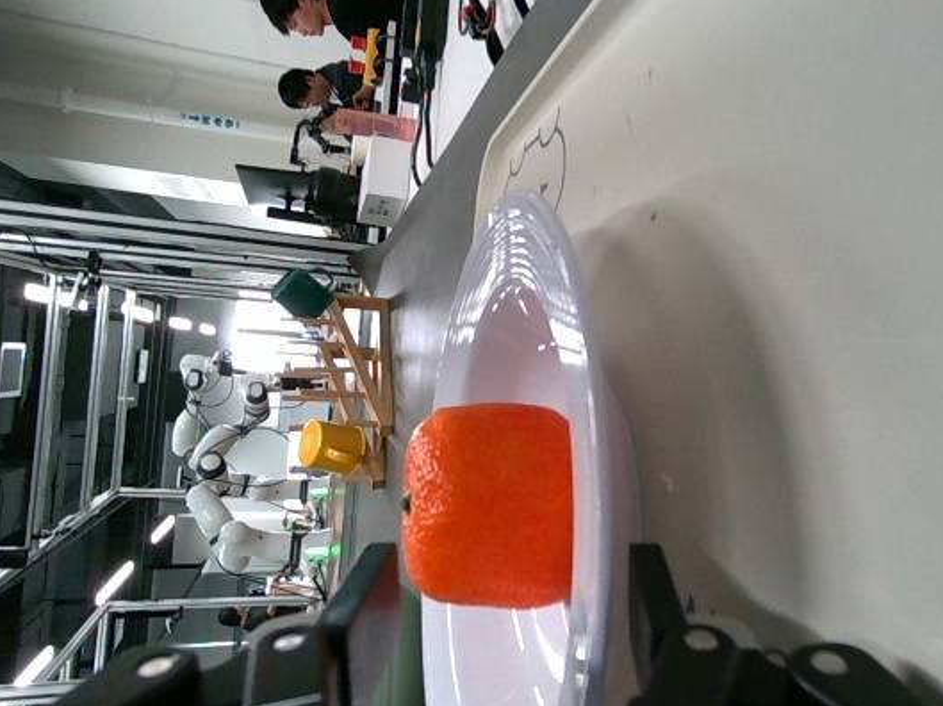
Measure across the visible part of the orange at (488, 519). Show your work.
Actual size ≈ 5.8 cm
Edge pixels: (488, 403), (488, 605)
Apparent size = 605 − 403 = 202 px
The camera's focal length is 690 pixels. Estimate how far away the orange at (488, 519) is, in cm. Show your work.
Distance from the camera = focal length × actual size / apparent size = 690 × 5.8 / 202 = 19.8 cm
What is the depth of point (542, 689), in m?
0.230
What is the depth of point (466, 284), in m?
0.284
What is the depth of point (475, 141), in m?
0.540
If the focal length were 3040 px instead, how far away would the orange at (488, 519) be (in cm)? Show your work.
Distance from the camera = focal length × actual size / apparent size = 3040 × 5.8 / 202 = 87.3 cm
